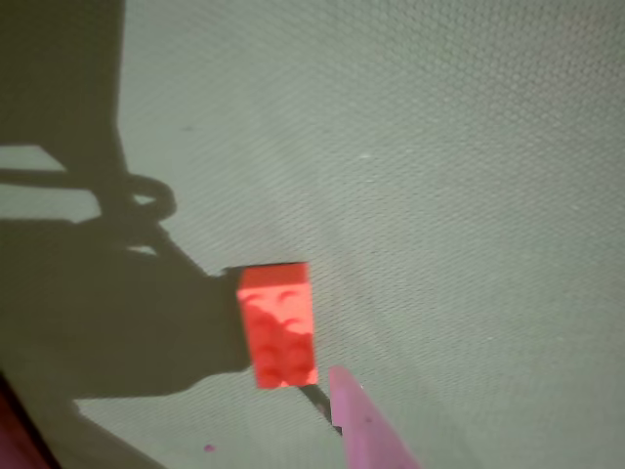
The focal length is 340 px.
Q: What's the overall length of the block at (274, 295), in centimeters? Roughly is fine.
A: Approx. 3 cm
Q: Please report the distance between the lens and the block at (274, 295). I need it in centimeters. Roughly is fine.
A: Approx. 8 cm
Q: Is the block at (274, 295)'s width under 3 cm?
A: Yes
